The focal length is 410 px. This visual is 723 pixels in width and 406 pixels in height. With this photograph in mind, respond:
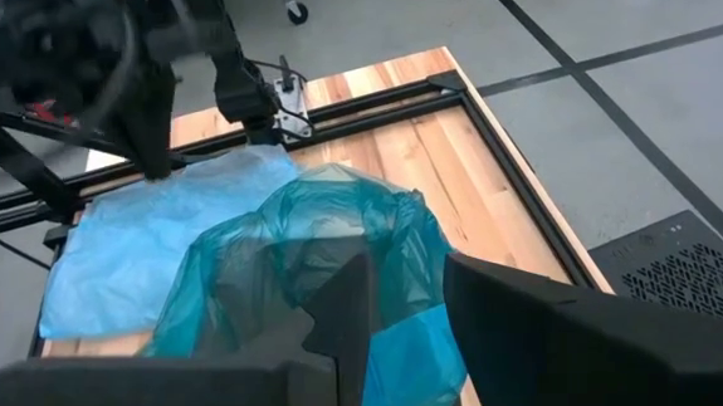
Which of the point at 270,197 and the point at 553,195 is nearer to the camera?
the point at 270,197

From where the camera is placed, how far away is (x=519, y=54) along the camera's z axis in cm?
204.6

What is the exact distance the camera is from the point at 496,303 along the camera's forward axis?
0.263 ft

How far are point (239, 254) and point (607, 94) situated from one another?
1968mm

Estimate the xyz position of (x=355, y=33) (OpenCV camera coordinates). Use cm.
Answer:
(-3.6, -98.3, 234.2)

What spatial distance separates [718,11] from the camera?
2045mm

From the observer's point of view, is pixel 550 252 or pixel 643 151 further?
pixel 643 151

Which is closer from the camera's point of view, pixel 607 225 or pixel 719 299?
pixel 719 299

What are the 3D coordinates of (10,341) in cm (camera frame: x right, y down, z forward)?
(-126.3, 49.7, 147.4)

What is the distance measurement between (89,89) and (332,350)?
0.971 feet

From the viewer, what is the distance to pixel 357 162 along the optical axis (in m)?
0.710

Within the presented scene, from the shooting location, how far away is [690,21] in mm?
2025

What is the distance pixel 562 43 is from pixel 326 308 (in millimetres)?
2386

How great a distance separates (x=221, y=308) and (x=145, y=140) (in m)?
0.142

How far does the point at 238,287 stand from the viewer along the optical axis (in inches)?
13.11

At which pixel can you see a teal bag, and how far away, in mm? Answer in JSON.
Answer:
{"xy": [303, 260], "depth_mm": 341}

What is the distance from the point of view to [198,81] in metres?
2.239

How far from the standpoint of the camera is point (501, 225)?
0.599m
